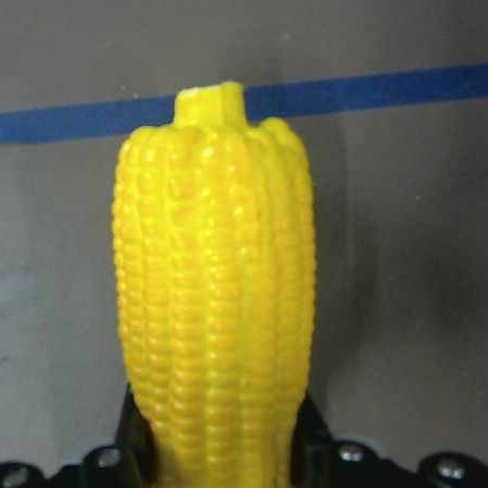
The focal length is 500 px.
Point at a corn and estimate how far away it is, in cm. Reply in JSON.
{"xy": [214, 257], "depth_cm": 11.2}
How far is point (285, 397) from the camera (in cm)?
12.2
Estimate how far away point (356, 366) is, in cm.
16.4
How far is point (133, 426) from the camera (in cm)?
12.9
